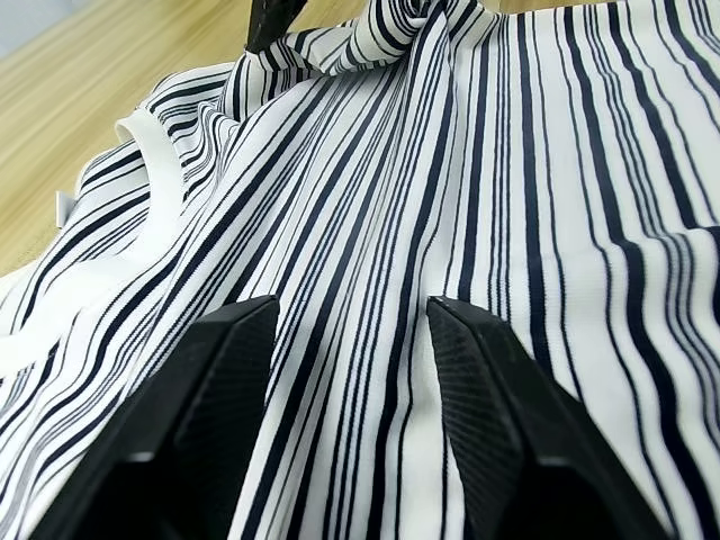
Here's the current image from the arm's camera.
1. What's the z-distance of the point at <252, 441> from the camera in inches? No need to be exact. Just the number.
3
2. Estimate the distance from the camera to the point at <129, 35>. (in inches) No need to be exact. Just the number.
16
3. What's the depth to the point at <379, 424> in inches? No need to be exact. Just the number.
4
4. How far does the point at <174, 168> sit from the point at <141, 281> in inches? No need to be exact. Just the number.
3
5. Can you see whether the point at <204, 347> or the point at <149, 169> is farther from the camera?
point at <149, 169>
